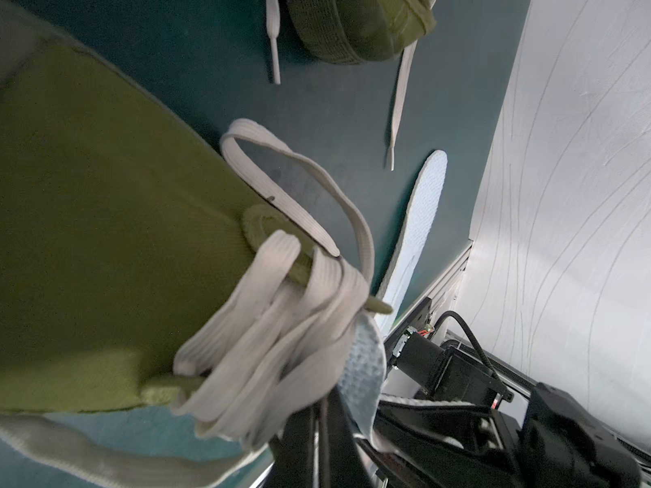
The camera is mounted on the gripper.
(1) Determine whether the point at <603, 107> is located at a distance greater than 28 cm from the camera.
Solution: Yes.
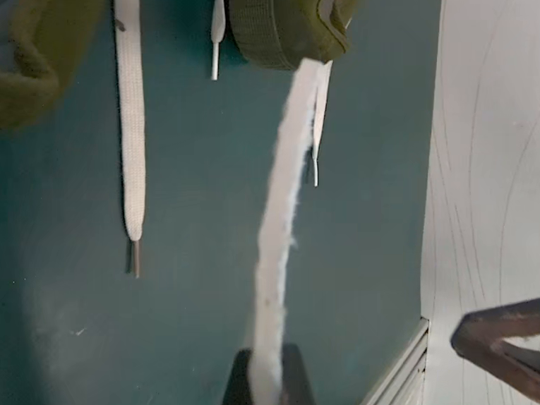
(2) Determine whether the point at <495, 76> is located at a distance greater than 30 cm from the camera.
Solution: Yes.
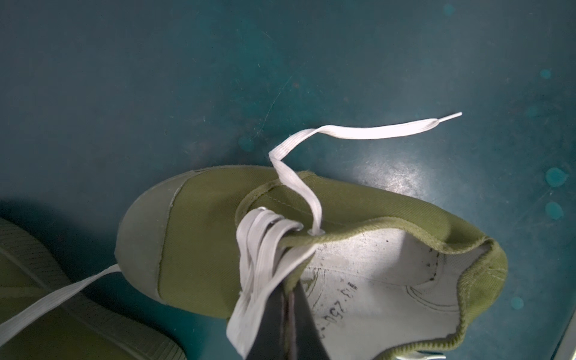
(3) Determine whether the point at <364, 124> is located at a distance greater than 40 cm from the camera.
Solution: No.
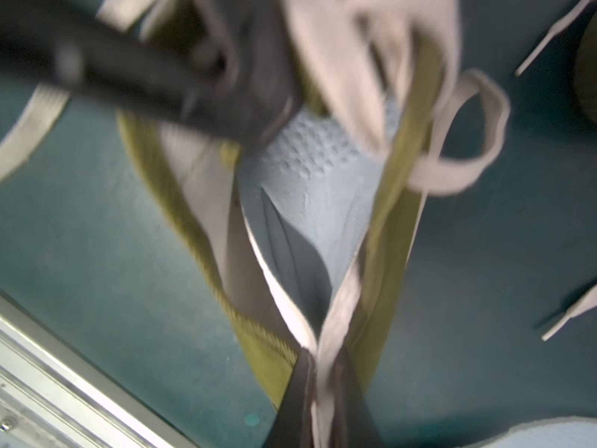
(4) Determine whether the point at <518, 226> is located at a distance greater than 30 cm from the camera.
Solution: No.
